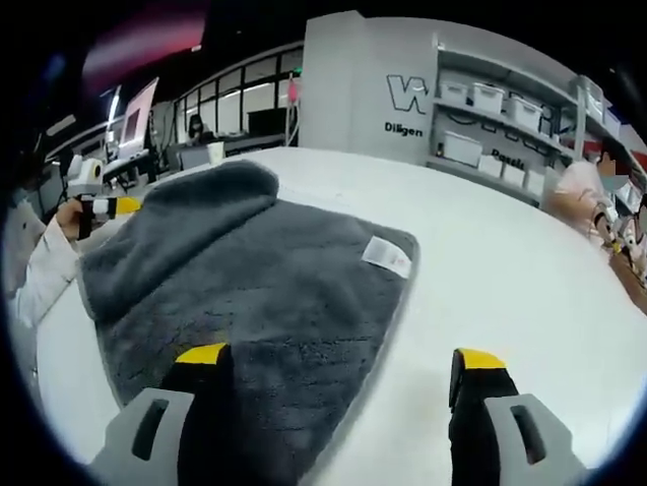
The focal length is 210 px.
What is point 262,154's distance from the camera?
899 mm

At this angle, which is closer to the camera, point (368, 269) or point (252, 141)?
point (368, 269)

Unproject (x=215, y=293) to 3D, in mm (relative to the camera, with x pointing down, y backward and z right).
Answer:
(43, -167, -94)

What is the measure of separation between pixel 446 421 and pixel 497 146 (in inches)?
104.98

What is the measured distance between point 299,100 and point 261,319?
290.7cm

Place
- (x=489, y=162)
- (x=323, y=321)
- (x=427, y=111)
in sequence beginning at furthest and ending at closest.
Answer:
1. (x=427, y=111)
2. (x=489, y=162)
3. (x=323, y=321)

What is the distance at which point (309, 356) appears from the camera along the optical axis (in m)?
0.123

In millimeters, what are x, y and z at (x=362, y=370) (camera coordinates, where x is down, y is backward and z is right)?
(79, -116, 23)

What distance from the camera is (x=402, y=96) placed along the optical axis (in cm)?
195.0

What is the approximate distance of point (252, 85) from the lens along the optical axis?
3.296 meters

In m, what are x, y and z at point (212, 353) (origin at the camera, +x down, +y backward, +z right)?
(0.055, -0.089, -0.057)

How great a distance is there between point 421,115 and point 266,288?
259.3 cm

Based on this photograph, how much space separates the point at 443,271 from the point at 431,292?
4.2 cm

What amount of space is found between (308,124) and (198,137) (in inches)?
62.36

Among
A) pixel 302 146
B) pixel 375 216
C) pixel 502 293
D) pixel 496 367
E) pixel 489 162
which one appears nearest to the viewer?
pixel 496 367

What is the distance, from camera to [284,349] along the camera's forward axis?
0.127m

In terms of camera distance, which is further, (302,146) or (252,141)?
(302,146)

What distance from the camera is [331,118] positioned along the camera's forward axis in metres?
2.392

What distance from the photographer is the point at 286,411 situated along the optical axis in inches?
3.56

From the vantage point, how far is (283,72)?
113.74 inches

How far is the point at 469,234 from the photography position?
0.289 metres

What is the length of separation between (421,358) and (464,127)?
257.5 centimetres

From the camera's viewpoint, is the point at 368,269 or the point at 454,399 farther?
the point at 368,269
